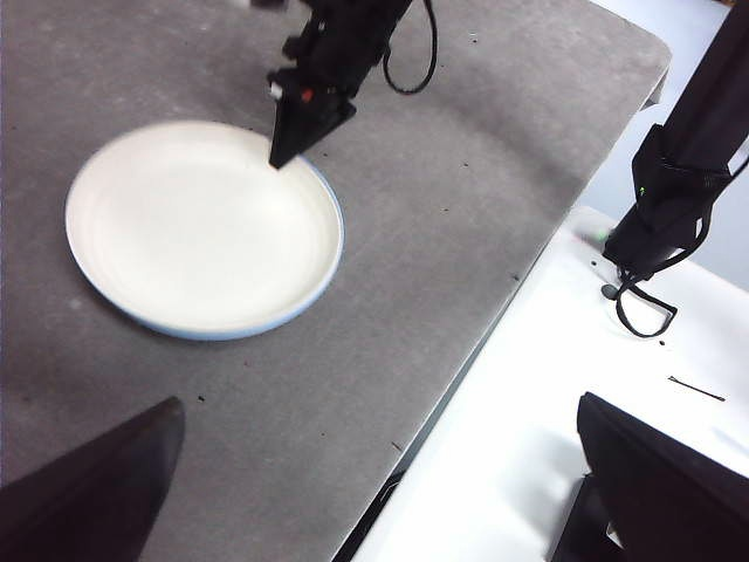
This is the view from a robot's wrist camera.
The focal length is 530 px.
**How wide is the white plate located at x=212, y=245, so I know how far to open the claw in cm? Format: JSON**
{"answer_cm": 23.4}

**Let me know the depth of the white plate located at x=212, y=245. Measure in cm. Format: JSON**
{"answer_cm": 47.5}

